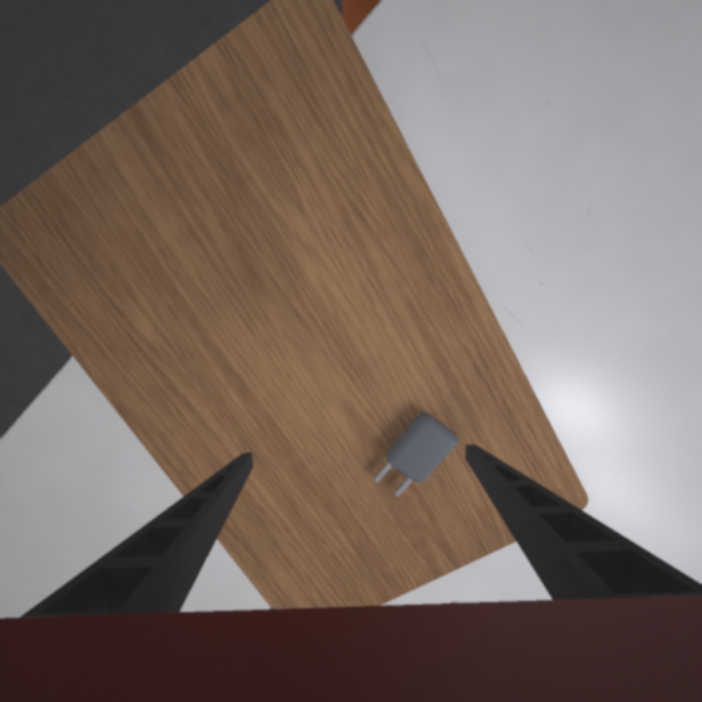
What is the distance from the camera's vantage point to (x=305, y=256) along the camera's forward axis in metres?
0.214

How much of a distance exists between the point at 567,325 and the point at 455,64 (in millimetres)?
175

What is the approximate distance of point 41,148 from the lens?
0.886m

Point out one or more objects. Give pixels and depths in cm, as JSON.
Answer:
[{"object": "charger", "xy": [419, 450], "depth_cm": 22.6}]

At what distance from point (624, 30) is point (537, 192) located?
94 millimetres

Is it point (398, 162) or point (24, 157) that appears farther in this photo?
point (24, 157)

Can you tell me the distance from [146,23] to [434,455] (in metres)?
1.218

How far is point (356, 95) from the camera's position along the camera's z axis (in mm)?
194

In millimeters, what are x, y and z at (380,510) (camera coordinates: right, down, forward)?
(23, 123, 252)

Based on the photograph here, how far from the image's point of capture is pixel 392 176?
0.203m

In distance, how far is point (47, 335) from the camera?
3.261ft

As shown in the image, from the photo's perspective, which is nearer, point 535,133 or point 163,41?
point 535,133

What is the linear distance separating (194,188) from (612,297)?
28.0cm

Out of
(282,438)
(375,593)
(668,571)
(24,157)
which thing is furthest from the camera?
(24,157)

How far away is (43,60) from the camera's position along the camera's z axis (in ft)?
2.767

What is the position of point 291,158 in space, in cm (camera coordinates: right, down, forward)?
(-3.7, -11.8, 20.2)

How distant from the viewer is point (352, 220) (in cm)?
20.9

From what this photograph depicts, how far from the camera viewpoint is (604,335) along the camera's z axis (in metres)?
0.223
